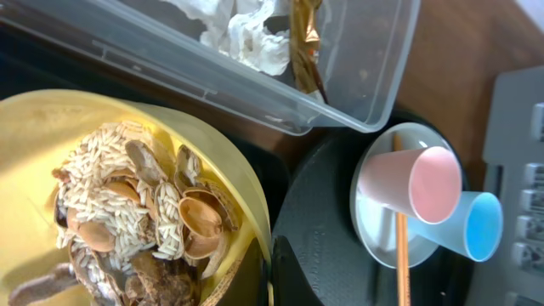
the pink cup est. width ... 6.6 centimeters
